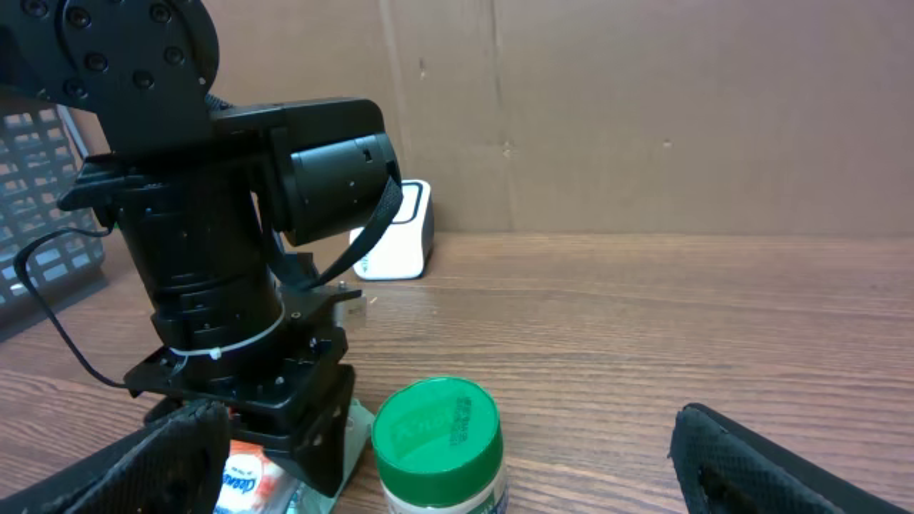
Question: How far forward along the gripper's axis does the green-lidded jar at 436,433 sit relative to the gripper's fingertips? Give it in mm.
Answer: 100

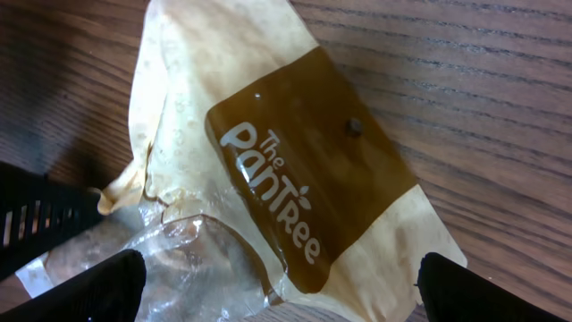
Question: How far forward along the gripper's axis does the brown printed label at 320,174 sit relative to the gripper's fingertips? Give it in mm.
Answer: 27

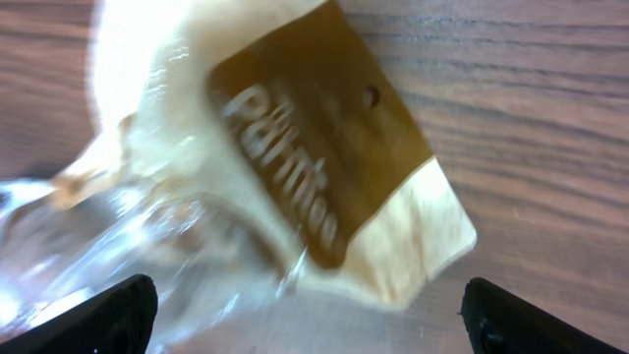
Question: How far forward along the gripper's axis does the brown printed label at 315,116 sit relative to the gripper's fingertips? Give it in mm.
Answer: 25

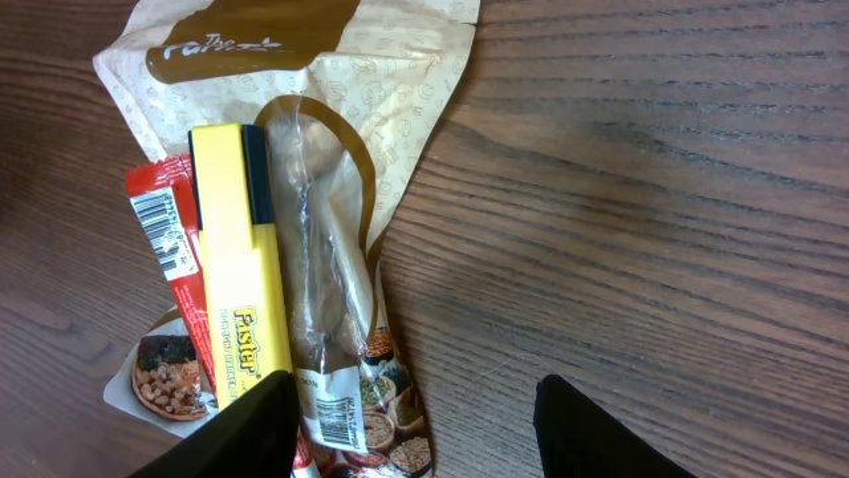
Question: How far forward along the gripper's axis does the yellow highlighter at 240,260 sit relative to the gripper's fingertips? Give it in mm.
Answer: 52

